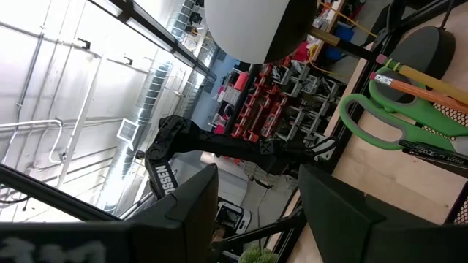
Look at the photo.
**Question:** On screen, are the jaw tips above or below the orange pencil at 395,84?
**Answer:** Below.

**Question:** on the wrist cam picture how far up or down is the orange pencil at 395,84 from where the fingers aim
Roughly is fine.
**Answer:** Up 1 in.

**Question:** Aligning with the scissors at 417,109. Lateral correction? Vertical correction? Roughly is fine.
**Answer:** Right 6 in, then up 0 in.

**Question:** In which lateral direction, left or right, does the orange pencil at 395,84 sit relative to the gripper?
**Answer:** Right.

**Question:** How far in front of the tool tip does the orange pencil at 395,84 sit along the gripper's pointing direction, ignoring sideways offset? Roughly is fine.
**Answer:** 4 in.

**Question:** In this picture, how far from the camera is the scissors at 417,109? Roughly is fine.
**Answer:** 8 in.

